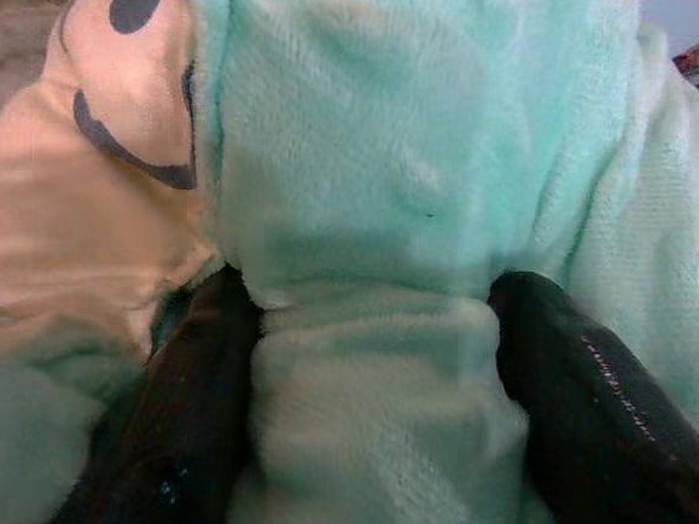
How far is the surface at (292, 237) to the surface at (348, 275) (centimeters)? approximately 1.1 cm
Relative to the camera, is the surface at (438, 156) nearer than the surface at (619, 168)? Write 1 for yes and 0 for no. 1
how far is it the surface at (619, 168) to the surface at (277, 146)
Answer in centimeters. approximately 7.3 cm
